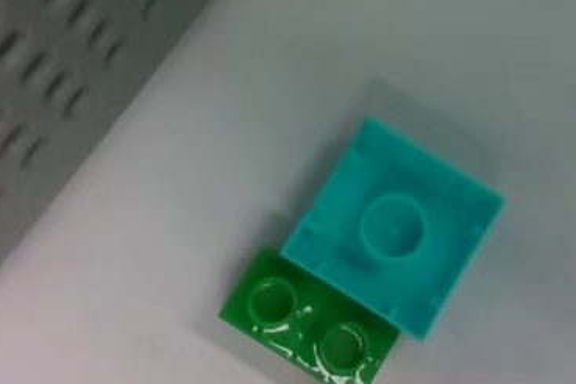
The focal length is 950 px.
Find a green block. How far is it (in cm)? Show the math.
Location: (308, 322)
Edges: (241, 280), (378, 367)
Apparent span = √((378 − 241)² + (367 − 280)²) = 162 px
True span ≈ 3.0 cm
Depth = focal length × true span ÷ apparent span = 950 × 3.0 ÷ 162 = 17.6 cm
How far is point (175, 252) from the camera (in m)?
0.184
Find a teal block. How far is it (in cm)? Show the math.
Location: (394, 225)
Edges: (351, 297), (436, 157)
Apparent span = √((436 − 351)² + (297 − 157)²) = 164 px
True span ≈ 3.1 cm
Depth = focal length × true span ÷ apparent span = 950 × 3.1 ÷ 164 = 18.0 cm
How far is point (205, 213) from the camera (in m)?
0.186
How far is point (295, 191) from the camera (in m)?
0.188
